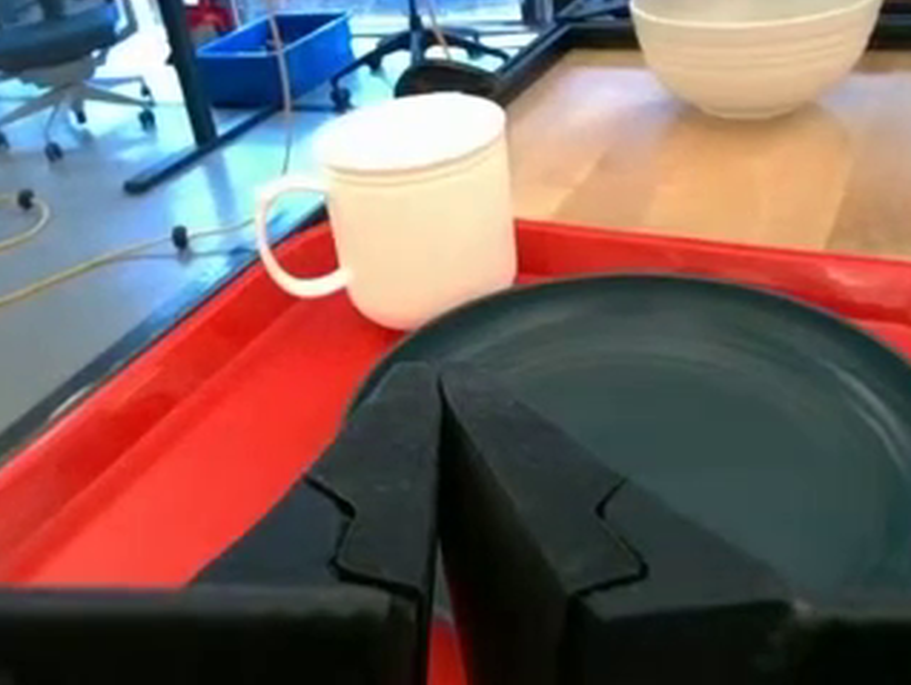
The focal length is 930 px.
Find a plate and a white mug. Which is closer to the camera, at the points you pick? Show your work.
Plate: pixel (720, 388), depth ≈ 34.2 cm
White mug: pixel (413, 179), depth ≈ 38.7 cm
Depths: 34.2 < 38.7
Closer: plate
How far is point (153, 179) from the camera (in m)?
3.166
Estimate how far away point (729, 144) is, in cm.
57.8
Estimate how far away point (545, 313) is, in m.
0.382
